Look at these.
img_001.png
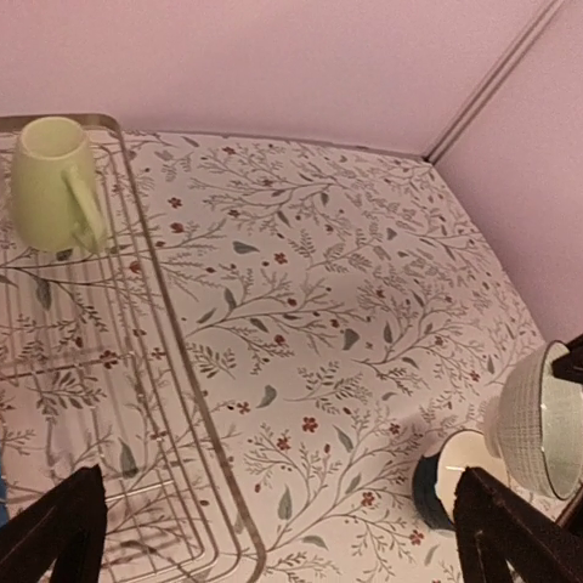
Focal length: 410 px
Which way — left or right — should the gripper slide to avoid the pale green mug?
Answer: right
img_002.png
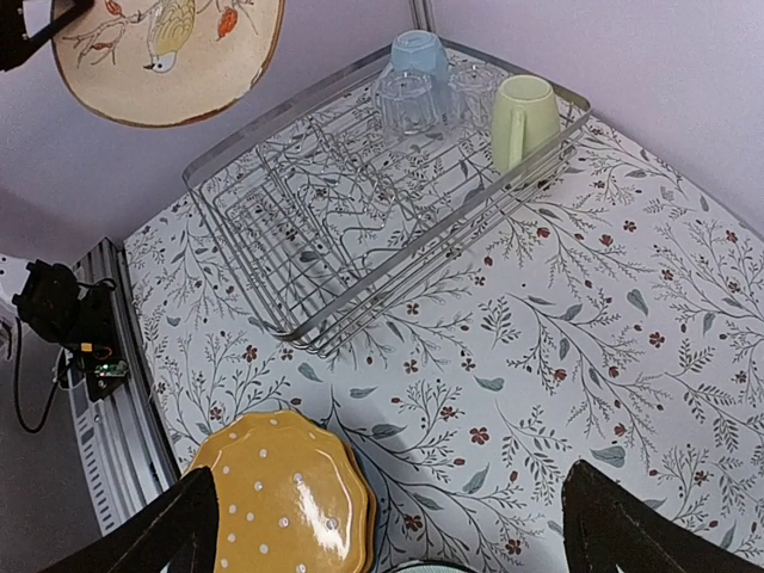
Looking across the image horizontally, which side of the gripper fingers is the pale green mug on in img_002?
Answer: right
